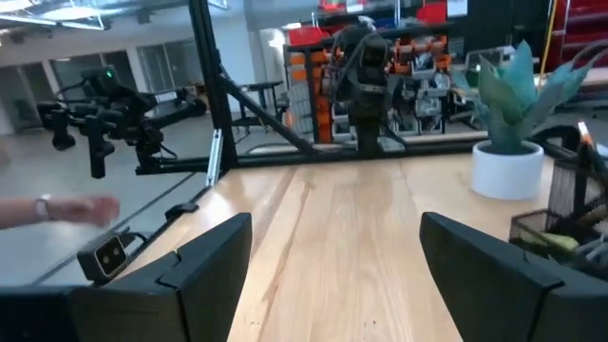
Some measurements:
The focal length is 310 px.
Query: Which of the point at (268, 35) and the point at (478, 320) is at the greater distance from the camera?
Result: point at (268, 35)
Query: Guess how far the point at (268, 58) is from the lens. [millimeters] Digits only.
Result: 5055
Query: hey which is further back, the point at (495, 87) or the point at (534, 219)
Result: point at (495, 87)
